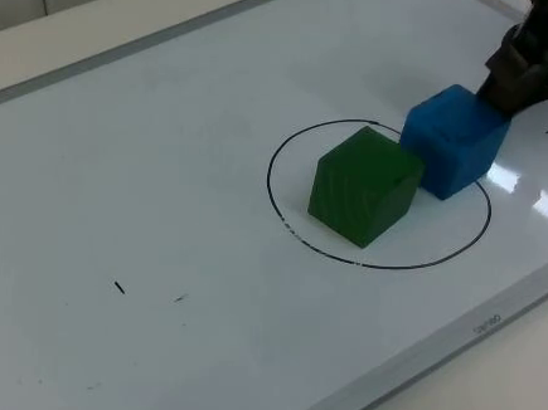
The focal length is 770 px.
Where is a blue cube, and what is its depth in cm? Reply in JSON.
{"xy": [454, 131], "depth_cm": 51.1}
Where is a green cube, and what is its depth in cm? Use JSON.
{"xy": [367, 179], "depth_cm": 48.4}
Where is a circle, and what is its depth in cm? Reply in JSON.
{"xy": [437, 229], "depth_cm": 52.6}
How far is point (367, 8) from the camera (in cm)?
70.8
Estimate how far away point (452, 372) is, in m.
0.46
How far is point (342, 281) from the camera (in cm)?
49.8
